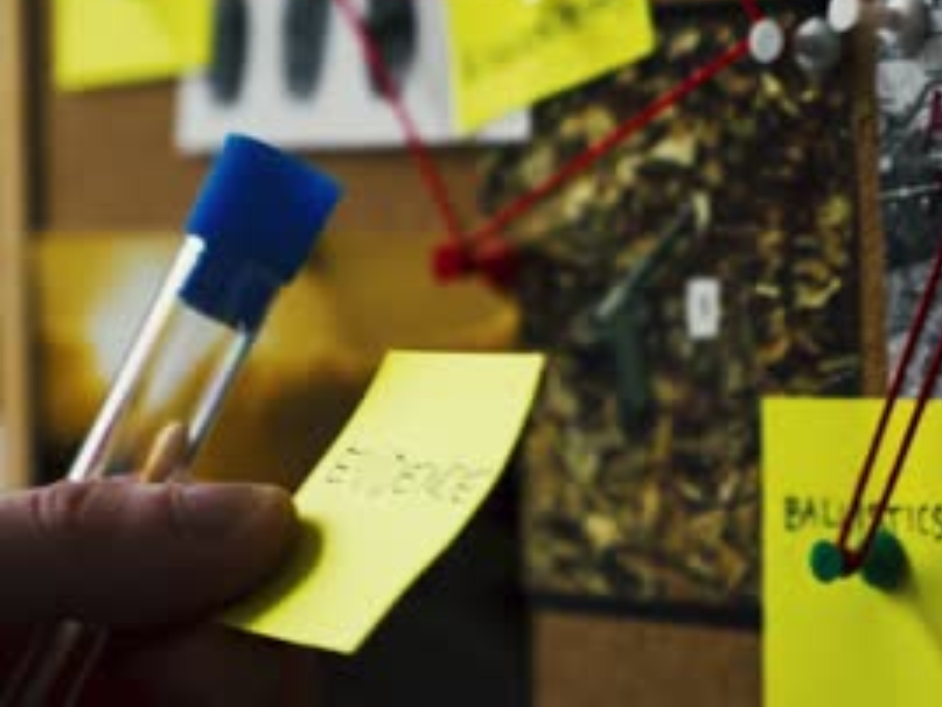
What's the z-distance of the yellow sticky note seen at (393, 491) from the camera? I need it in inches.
Depth: 28.7 in.
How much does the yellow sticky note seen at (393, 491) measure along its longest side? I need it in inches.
I'd put the yellow sticky note seen at (393, 491) at 3.8 in.
